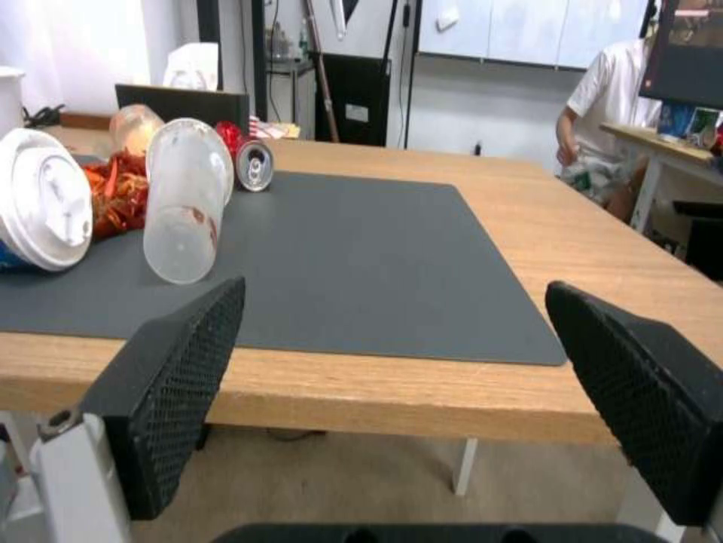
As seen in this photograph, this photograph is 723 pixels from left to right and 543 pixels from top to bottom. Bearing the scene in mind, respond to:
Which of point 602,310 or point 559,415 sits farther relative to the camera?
point 559,415

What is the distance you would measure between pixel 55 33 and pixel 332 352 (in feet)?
2.764

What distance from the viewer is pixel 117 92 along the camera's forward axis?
26.25 inches

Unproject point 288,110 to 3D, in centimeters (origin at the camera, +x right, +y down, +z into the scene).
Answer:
(-36.1, -59.6, 176.0)

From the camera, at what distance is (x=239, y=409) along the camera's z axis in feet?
0.730

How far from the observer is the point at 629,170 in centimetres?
158.3

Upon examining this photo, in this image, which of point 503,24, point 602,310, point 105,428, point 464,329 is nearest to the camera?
point 105,428

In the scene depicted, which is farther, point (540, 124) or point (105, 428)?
point (540, 124)

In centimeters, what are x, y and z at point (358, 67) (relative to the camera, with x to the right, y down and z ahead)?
(-2.7, -109.9, 256.9)

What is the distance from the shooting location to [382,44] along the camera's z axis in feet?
8.273

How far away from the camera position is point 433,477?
1.094m

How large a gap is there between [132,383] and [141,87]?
0.740 metres

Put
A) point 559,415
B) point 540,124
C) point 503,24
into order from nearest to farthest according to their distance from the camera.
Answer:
point 559,415
point 503,24
point 540,124

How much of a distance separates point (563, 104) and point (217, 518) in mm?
3014

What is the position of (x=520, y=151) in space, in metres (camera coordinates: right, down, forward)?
(1.256, -0.738, 2.887)

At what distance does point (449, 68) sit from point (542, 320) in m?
2.691

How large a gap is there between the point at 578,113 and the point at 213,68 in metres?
1.604

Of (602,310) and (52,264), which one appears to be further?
(52,264)

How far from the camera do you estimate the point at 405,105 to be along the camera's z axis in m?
2.701

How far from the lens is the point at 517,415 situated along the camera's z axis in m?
0.222

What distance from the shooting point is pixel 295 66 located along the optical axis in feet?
6.149

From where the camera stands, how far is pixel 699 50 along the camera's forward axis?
1.037m
